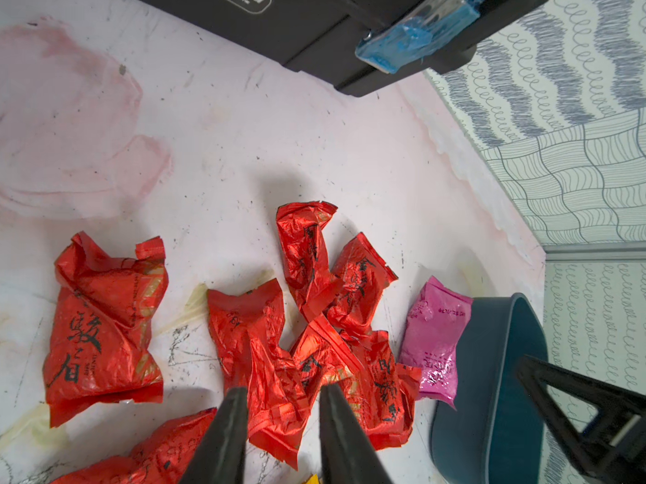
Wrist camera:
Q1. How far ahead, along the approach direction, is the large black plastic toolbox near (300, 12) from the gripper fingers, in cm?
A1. 18.4 cm in the pointing direction.

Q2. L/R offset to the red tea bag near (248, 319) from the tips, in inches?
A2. Approximately 0.9 in left.

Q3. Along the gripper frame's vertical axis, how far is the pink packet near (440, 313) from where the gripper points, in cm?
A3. You'd move 14.4 cm down.

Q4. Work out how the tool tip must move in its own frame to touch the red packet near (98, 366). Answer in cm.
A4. It's 8.9 cm left, 3.5 cm down and 4.2 cm forward in the gripper's frame.

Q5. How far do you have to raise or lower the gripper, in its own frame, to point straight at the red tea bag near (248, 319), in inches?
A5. Move 2.0 in down.

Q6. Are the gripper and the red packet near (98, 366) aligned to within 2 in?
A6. Nope

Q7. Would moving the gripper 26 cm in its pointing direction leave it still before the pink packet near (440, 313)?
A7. Nope

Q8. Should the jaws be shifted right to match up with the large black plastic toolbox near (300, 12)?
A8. Yep

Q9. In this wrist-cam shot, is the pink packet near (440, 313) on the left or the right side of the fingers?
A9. Right.

